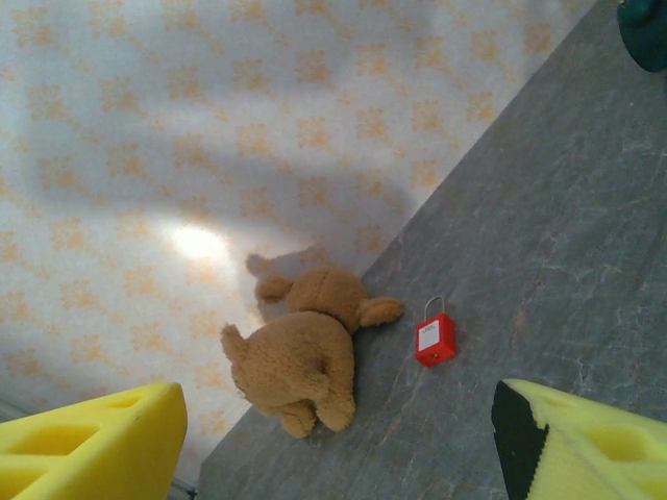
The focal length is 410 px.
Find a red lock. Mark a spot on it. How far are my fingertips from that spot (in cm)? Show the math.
Where the fingertips would meet: at (333, 402), depth ≈ 9.4 cm
Red lock: at (434, 333), depth ≈ 42.9 cm
Forward = object depth - fingertip depth = 42.9 - 9.4 = 33.5 cm
Right of the fingertips ≈ 11.0 cm
Down from the fingertips ≈ 5.2 cm
Total distance = sqrt(forward^2 + right^2 + down^2) = sqrt(33.5^2 + 11.0^2 + 5.2^2) = 35.6 cm
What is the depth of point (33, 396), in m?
0.663
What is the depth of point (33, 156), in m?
0.576
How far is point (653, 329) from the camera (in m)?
0.280
